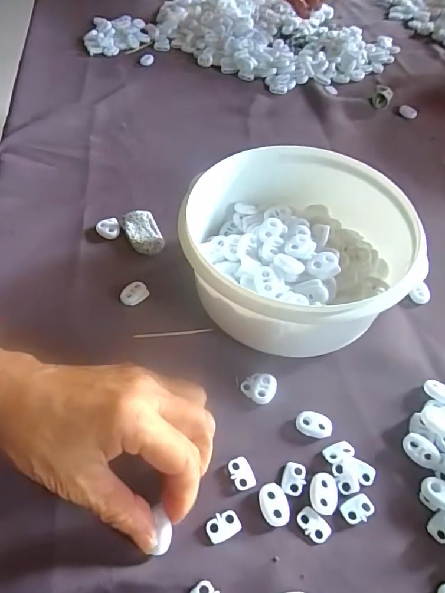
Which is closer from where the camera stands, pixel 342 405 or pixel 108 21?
pixel 342 405

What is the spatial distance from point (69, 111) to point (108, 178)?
136 millimetres

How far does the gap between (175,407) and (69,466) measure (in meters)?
0.060

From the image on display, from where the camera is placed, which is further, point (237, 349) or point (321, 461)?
point (237, 349)

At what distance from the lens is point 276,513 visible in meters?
0.243

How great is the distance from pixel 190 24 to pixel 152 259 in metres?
0.432

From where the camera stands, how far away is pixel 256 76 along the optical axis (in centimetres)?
54.2

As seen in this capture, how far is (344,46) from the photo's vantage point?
0.564 m

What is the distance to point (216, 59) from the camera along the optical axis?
21.93 inches

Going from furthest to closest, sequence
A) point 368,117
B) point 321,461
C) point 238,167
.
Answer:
point 368,117 > point 238,167 > point 321,461

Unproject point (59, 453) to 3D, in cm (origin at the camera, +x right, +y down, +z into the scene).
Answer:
(-7.9, 7.6, 20.6)

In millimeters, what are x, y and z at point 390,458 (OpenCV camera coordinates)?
(106, 102, 265)

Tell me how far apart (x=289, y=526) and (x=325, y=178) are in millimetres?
253

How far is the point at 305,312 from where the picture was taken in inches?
9.62

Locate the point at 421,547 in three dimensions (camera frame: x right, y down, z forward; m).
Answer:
(0.111, 0.141, 0.237)

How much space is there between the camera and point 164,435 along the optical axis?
21.2 cm

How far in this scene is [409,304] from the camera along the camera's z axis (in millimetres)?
339

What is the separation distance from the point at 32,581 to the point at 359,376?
0.753 ft

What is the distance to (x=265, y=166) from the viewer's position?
343 mm

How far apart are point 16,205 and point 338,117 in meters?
0.367

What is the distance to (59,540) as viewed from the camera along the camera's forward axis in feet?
0.764

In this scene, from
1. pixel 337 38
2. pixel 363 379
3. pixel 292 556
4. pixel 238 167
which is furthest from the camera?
pixel 337 38
